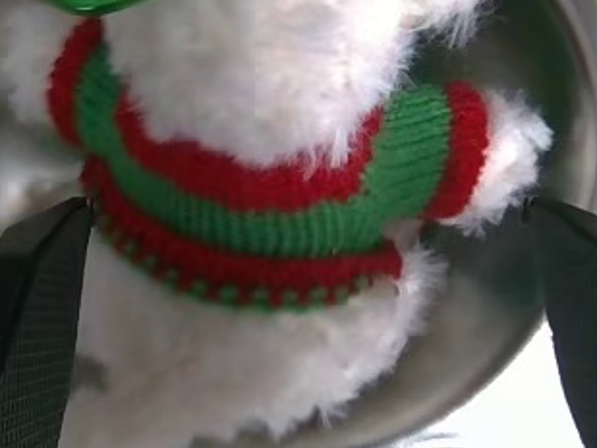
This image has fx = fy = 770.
[INFO] less depth (the spot at (458, 136) vs the spot at (437, 267)): The spot at (458, 136)
[INFO] the spot at (18, 197) vs the spot at (553, 308) nearer: The spot at (553, 308)
[INFO] the spot at (431, 201) camera depth: 0.147 m
[INFO] depth of the spot at (406, 435): 0.158 m
[INFO] the spot at (400, 423) observed depth: 0.159 m
[INFO] the spot at (400, 423) to the spot at (553, 308) dist: 0.062 m
